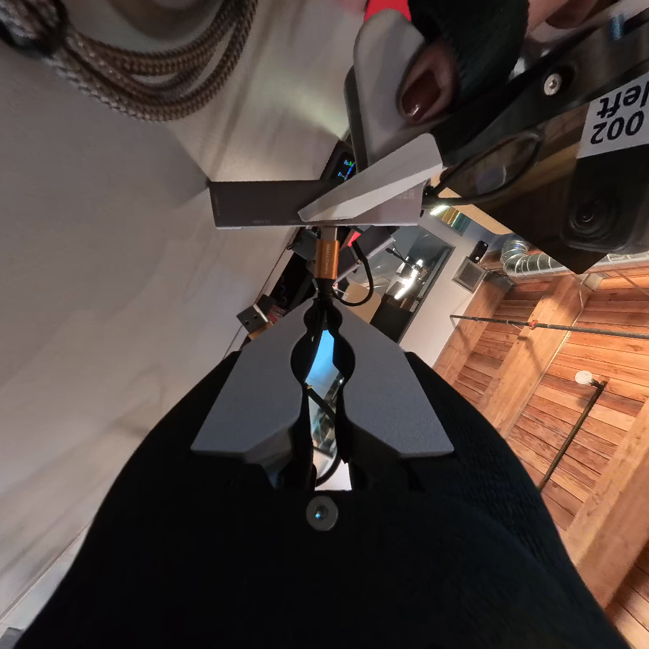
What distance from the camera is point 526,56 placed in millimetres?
114

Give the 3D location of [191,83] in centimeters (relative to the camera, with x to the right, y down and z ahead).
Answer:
(-4.0, -7.3, 8.2)

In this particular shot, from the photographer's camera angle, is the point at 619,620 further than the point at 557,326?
No

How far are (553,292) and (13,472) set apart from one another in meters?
3.823

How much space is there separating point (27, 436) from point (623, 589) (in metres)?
3.126

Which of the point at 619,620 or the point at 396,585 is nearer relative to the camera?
the point at 396,585

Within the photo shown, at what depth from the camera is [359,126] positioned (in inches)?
5.46

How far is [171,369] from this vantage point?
240 millimetres

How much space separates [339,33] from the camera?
0.190 m

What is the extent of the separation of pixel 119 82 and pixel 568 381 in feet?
11.858

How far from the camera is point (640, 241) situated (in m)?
0.132

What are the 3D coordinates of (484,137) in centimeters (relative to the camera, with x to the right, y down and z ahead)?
(5.9, -6.9, 10.1)

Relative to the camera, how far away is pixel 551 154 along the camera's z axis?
0.459 m

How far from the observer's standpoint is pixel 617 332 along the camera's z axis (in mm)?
1996

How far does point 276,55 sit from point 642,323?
3552 mm

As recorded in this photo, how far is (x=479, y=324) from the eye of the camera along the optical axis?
4.137 metres

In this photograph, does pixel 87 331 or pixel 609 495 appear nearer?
pixel 87 331
